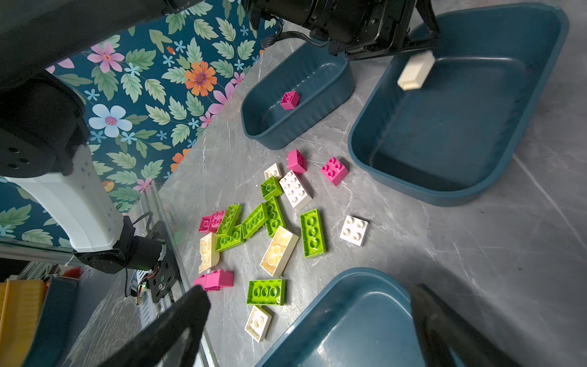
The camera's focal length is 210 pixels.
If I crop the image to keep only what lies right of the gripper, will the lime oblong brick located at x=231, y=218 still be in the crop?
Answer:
No
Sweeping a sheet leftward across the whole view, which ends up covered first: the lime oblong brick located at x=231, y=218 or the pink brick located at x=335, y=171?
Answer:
The pink brick
